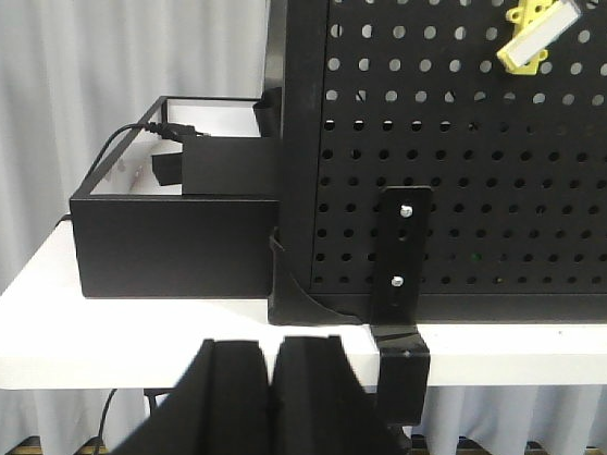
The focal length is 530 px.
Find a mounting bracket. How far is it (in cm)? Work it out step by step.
Position in the image: (404, 261)
Edges: (399, 425), (400, 187)
Apparent size = √((400 - 399)² + (425 - 187)²) = 238 px
Real size ≈ 14.8 cm
Distance = focal length × real size / apparent size = 530 × 14.8 / 238 = 33.0 cm
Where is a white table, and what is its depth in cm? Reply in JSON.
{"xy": [98, 327], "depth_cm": 34.3}
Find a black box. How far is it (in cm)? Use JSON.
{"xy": [180, 233], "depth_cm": 35.2}
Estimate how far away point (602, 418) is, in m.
1.344
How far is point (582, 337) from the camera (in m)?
0.346
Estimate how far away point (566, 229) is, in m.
0.327
